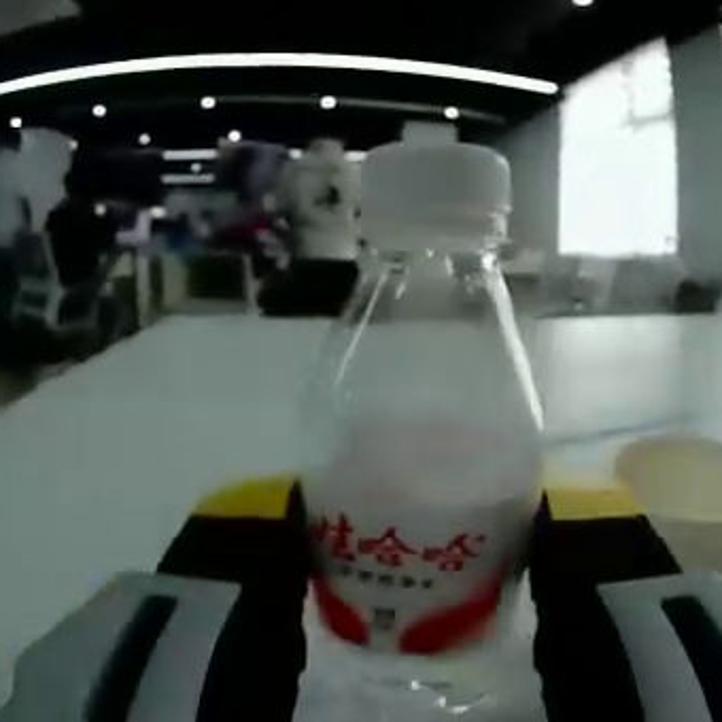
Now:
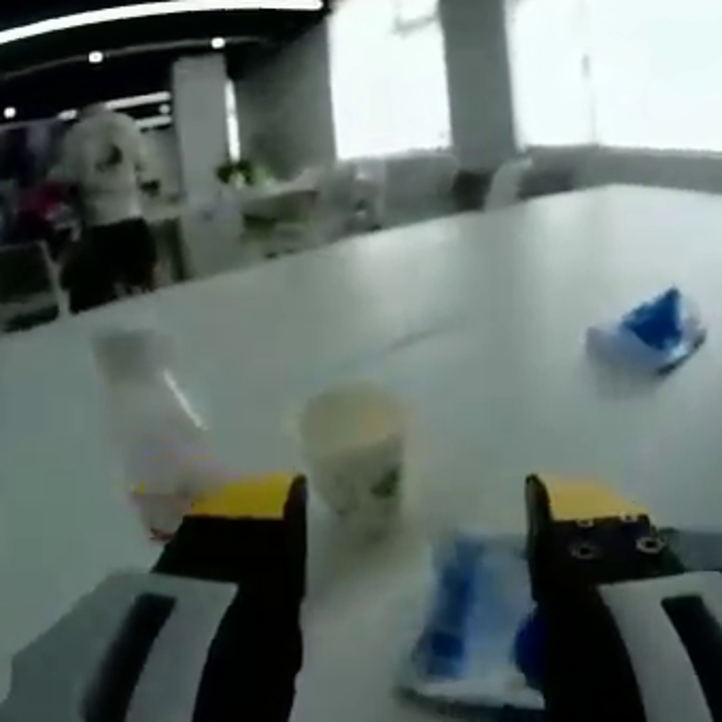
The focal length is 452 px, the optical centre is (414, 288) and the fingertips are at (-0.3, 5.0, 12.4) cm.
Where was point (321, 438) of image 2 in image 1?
[645, 493]
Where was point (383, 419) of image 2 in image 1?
out of view
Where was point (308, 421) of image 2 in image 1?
[630, 466]
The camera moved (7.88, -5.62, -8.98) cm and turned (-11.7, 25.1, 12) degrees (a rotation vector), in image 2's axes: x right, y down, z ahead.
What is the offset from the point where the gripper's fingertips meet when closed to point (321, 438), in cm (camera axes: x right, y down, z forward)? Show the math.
Match in image 1: (645, 493)
Lens distortion: too large to triangulate
Estimated depth ≈ 24.9 cm
Right of the camera ≈ -5.4 cm
Down from the camera ≈ 8.8 cm
From the fingertips = (right, down, depth) - fingertips = (-5.4, 8.8, 24.9) - (-0.3, 5.0, 12.4) = (-5.1, 3.8, 12.5) cm
Is that point where the fingertips would close? no
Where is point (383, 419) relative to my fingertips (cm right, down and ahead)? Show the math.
Match in image 1: out of view, so can't triangulate
Estimated depth ≈ 26.1 cm
Right of the camera ≈ -1.8 cm
Down from the camera ≈ 7.8 cm
From the fingertips = (right, down, depth) - fingertips = (-1.8, 7.8, 26.1) - (-0.3, 5.0, 12.4) = (-1.5, 2.8, 13.7) cm
Is that point where the fingertips would close? no
